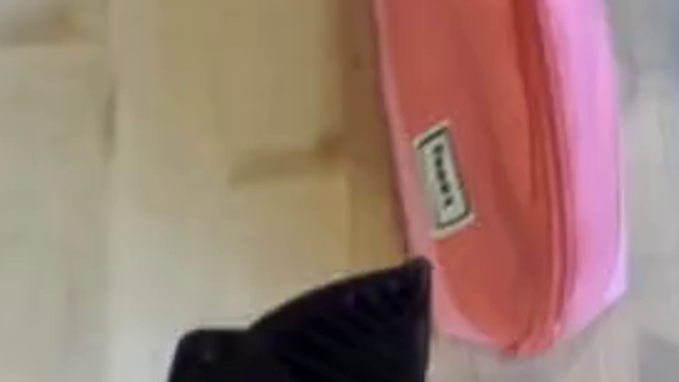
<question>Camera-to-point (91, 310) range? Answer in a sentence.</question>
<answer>Its depth is about 35.0 cm.</answer>
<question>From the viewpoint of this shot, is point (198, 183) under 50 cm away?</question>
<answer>Yes.</answer>
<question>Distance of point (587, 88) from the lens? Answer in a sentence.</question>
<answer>Point (587, 88) sits about 27.4 cm away.</answer>
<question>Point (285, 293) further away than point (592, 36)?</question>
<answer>Yes.</answer>
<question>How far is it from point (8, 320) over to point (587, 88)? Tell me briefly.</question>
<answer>Approximately 22.6 cm.</answer>
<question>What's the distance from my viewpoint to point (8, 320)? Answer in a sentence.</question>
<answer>The depth is 35.0 cm.</answer>
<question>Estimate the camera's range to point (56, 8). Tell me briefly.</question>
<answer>38.9 cm from the camera.</answer>
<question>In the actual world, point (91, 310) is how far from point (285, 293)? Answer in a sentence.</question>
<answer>It's about 7.2 cm.</answer>
